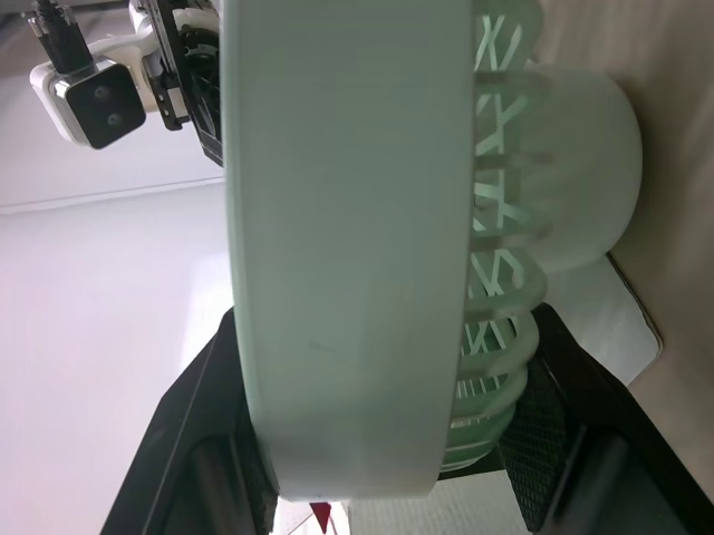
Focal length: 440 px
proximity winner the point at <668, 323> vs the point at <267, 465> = point at <267, 465>
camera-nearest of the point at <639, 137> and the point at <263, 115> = point at <263, 115>
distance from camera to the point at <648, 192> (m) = 0.121
